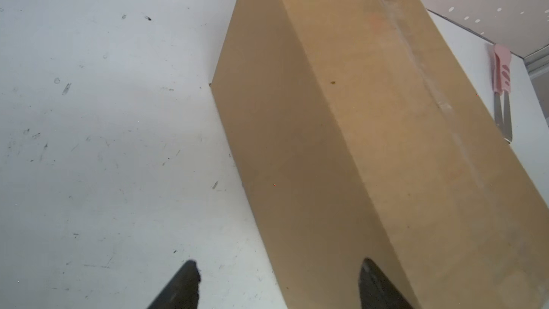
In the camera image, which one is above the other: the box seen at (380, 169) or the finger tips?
In the camera image, the box seen at (380, 169) is above the finger tips.
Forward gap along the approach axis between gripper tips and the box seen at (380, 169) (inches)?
1.5 inches or so.
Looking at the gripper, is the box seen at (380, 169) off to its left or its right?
Right.
